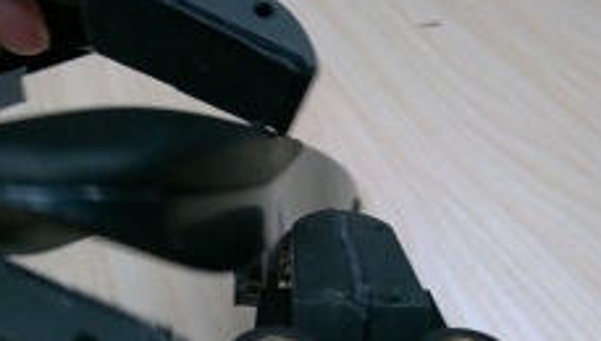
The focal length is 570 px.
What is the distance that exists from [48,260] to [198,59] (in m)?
0.27

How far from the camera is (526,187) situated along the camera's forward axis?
0.33 metres

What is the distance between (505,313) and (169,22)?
23.7cm

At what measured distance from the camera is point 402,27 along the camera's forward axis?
45.0 centimetres

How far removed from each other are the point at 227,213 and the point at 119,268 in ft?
0.78

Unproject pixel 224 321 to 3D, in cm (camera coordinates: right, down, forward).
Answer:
(-3.9, 7.7, 28.3)

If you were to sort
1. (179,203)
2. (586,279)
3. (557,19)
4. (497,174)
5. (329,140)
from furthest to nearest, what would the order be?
1. (557,19)
2. (329,140)
3. (497,174)
4. (586,279)
5. (179,203)

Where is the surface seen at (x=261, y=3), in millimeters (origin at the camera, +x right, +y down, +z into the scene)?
(-6, -26, 93)

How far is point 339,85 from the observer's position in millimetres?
407

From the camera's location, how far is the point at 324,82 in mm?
410

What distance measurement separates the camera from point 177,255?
96mm

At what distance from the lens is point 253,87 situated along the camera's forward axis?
0.10 metres

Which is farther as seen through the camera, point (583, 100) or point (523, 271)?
point (583, 100)

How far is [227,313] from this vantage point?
0.29 metres

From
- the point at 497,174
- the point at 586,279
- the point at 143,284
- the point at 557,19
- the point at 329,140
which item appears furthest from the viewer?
the point at 557,19

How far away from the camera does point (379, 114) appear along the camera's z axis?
0.38 meters

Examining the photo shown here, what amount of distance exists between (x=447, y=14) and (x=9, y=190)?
0.44m

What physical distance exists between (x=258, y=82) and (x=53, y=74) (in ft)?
1.35

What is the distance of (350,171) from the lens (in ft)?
1.14

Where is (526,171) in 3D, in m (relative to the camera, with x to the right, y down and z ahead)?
(0.131, 0.001, 0.336)

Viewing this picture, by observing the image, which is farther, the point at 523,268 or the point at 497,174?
the point at 497,174

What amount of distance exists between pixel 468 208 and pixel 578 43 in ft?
0.59

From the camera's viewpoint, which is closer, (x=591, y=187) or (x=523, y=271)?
(x=523, y=271)
